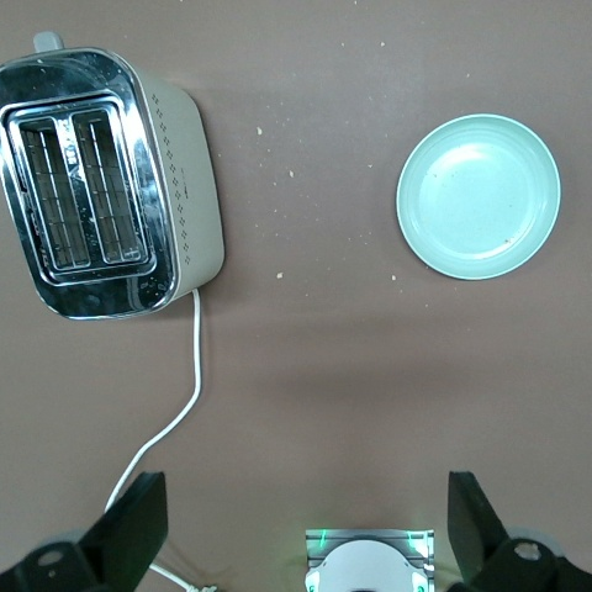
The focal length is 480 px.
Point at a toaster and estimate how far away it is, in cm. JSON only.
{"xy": [104, 160], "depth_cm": 46.1}
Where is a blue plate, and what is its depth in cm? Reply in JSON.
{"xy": [479, 184], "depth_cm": 59.4}
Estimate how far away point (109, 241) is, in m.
0.461
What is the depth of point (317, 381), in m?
0.673
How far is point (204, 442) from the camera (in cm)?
70.5
